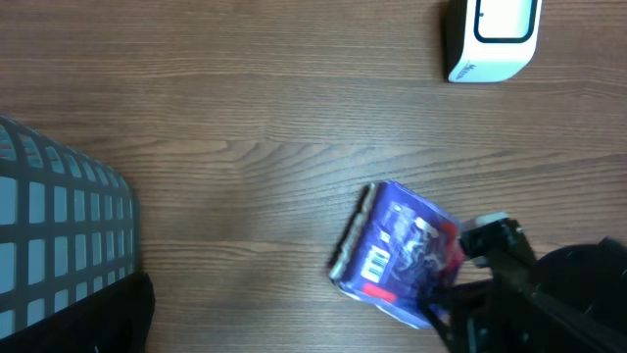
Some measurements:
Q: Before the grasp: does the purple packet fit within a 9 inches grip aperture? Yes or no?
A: yes
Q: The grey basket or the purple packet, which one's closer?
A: grey basket
